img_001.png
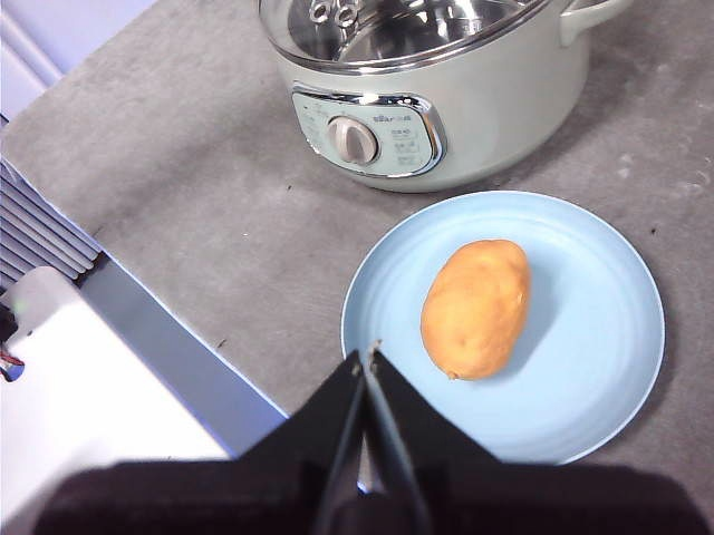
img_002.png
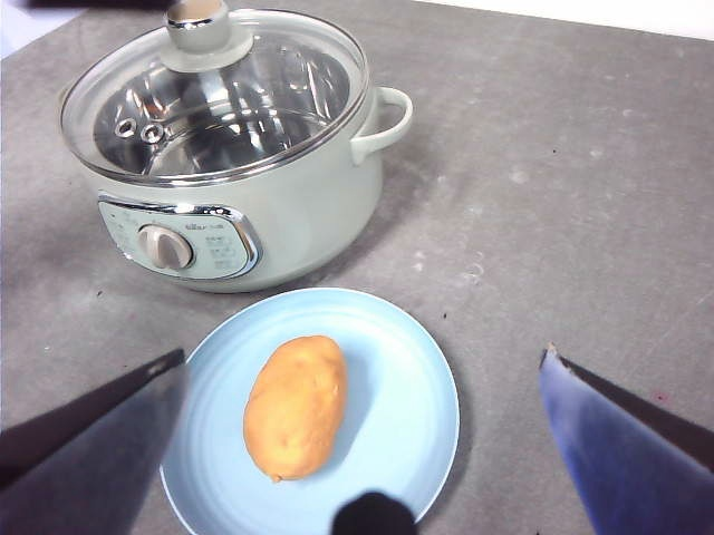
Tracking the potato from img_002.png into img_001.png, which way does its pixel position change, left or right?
Right
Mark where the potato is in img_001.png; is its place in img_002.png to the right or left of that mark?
Left
